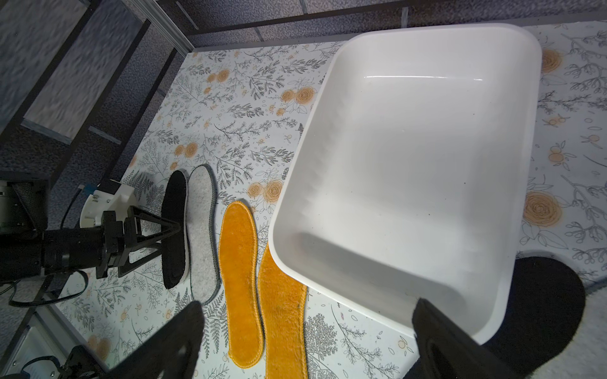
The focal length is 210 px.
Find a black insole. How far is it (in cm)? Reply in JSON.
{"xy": [174, 203], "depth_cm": 44.9}
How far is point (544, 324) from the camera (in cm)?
21.3
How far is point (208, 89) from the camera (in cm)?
55.1
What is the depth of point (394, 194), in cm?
30.3
